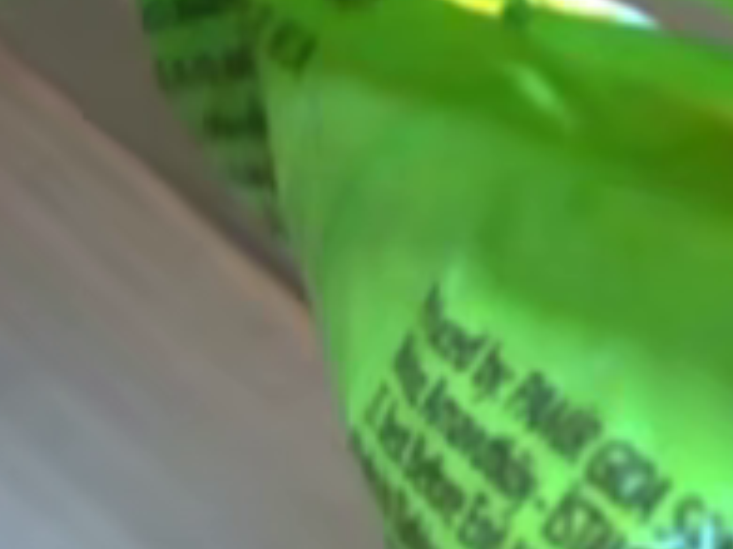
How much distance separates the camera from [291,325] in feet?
1.598

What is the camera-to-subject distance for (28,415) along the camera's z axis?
45.0cm

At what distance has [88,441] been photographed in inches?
17.48

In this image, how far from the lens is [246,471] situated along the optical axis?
0.439m

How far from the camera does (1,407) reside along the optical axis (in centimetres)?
45.2

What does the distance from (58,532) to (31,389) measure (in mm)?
59

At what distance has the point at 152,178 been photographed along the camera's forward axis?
0.539m

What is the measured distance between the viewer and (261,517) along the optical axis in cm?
42.8

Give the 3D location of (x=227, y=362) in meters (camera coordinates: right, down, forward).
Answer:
(-0.046, 0.031, 0.471)

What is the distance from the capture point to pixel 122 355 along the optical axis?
1.546 ft

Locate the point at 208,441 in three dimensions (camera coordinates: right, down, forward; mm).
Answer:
(-49, 55, 447)

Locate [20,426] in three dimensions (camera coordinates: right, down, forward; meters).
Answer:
(-0.108, 0.048, 0.447)

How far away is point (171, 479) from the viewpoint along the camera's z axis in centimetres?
43.6
